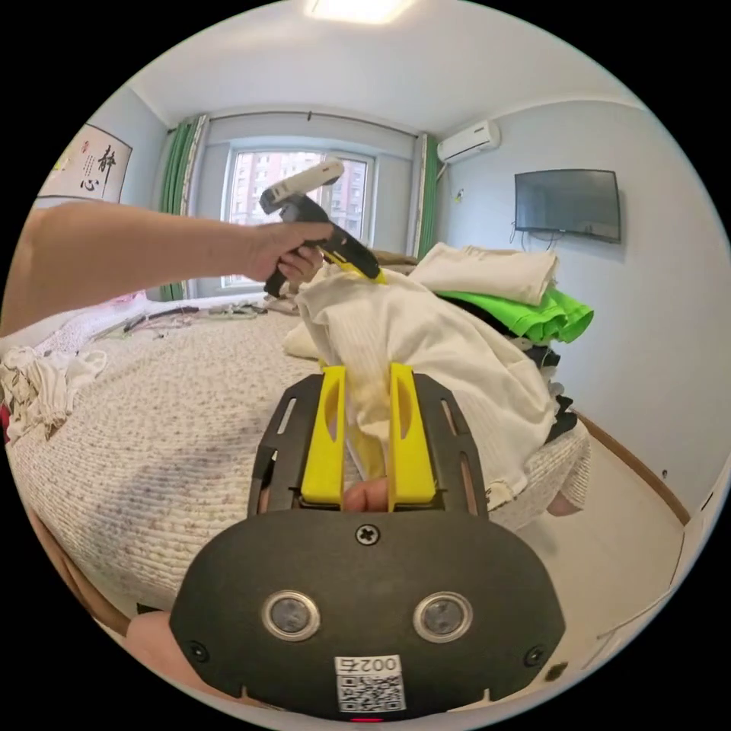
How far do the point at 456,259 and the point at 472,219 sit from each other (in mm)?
2208

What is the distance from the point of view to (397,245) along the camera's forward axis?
8.486ft

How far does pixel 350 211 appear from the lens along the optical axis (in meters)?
2.35

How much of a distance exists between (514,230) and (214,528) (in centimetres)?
246.2

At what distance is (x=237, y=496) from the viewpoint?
0.20 m

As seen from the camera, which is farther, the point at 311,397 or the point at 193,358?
the point at 193,358

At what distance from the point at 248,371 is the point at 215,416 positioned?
0.17 meters

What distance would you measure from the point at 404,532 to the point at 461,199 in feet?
9.73

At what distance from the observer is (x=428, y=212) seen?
7.347ft

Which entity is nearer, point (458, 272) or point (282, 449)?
point (282, 449)

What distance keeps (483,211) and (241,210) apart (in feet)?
9.04

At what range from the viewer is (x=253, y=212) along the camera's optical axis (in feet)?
6.38

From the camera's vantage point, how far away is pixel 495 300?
1.017 feet

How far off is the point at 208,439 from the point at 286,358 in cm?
30.5

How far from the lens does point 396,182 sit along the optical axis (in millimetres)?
2158

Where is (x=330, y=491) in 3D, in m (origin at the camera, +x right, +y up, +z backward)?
(-0.012, -0.037, -0.060)

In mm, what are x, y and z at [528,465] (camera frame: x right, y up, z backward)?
(268, -155, -275)

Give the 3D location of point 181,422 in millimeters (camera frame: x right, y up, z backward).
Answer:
(-329, -89, -285)

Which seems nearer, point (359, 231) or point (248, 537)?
point (248, 537)

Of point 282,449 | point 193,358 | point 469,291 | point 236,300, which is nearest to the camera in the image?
point 282,449

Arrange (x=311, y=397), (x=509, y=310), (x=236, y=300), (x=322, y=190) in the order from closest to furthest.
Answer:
1. (x=311, y=397)
2. (x=509, y=310)
3. (x=236, y=300)
4. (x=322, y=190)

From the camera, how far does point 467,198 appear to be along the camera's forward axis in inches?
70.91

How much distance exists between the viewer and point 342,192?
218.5 centimetres
